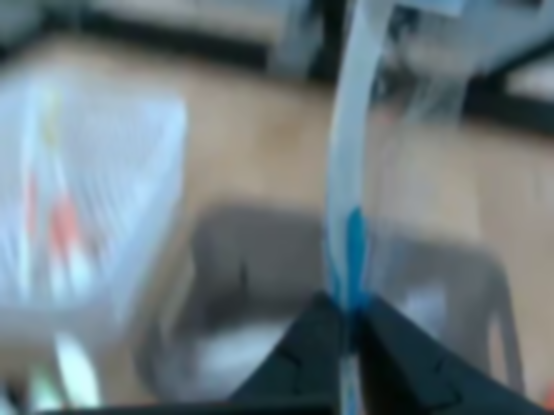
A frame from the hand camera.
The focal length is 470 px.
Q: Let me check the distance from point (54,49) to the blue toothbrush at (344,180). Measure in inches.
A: 22.8 inches
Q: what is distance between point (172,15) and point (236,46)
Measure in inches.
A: 4.6 inches
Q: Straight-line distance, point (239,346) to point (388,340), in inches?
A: 7.6 inches
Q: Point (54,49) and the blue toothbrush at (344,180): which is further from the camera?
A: point (54,49)
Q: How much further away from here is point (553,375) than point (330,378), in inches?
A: 9.7 inches
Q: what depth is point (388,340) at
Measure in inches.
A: 3.1 inches
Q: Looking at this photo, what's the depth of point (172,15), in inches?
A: 24.8 inches
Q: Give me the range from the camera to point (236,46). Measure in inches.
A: 22.8 inches
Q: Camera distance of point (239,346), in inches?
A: 10.2 inches
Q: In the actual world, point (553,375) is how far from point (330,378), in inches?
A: 12.8 inches
